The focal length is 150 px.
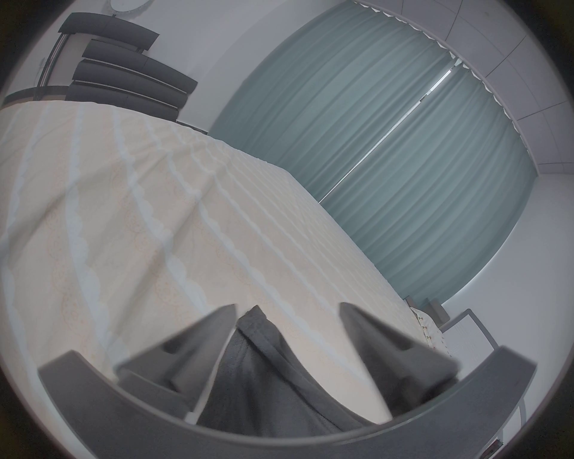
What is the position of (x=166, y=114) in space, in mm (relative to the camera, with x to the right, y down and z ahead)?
(-1243, -1192, 1121)

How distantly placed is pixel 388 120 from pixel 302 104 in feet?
2.630

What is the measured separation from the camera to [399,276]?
1.230m

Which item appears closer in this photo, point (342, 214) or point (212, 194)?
point (212, 194)

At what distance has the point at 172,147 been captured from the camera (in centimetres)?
23.4

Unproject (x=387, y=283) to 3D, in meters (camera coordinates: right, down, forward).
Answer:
(0.699, 0.375, 0.916)

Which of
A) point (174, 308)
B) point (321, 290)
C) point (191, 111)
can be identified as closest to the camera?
point (174, 308)

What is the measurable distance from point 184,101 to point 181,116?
20.8 cm

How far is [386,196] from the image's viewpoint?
117.0 cm

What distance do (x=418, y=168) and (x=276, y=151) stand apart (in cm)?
131.5

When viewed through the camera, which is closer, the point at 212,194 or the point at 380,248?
the point at 212,194

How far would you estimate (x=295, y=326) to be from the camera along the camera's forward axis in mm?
166

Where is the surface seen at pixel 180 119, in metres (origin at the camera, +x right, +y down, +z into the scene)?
(-1.205, -1.255, 1.316)

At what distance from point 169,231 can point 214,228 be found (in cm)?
6.0

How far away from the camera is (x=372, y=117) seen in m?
1.061

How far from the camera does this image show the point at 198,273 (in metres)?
0.131

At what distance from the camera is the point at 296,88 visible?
1.219 m

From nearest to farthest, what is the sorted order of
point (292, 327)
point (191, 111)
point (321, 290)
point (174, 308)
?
point (174, 308) → point (292, 327) → point (321, 290) → point (191, 111)

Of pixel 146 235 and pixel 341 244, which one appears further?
pixel 341 244

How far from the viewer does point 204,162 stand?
28.9 cm

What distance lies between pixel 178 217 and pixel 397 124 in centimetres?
164.1

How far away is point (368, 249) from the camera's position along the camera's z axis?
1297 mm

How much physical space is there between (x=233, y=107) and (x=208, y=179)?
190.3cm
